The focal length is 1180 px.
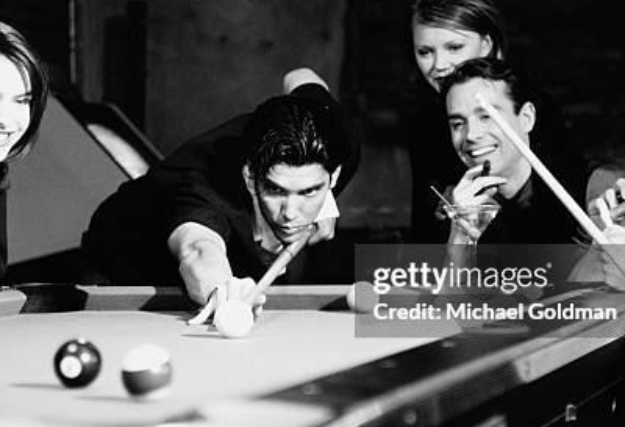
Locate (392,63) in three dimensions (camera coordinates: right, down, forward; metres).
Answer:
(0.35, -0.64, 5.06)

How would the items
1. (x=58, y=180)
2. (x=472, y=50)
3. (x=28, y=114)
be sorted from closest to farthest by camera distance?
1. (x=28, y=114)
2. (x=472, y=50)
3. (x=58, y=180)

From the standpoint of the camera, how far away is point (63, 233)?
14.6 feet

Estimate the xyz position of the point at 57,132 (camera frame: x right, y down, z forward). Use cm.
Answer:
(-100, -32, 457)

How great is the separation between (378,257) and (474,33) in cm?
127

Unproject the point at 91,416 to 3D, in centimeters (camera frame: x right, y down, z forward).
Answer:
(-22, 21, 119)

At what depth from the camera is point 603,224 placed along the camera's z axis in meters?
2.25

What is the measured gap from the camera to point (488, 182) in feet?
8.56

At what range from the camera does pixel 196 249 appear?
2.43 m

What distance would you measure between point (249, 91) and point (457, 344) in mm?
3882

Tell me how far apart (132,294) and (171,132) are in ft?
10.4

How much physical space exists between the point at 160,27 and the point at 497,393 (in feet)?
14.0

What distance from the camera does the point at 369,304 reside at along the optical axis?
84.7 inches

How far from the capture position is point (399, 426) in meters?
1.24

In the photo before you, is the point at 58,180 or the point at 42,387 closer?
the point at 42,387

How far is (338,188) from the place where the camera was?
3.25 meters

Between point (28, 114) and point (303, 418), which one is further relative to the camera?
point (28, 114)

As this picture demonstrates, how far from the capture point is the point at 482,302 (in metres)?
2.10

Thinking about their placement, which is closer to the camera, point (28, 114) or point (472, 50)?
point (28, 114)

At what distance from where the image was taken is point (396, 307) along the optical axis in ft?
6.83

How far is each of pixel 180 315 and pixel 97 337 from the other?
0.35m

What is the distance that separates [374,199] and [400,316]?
3.14 metres

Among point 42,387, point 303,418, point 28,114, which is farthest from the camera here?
point 28,114
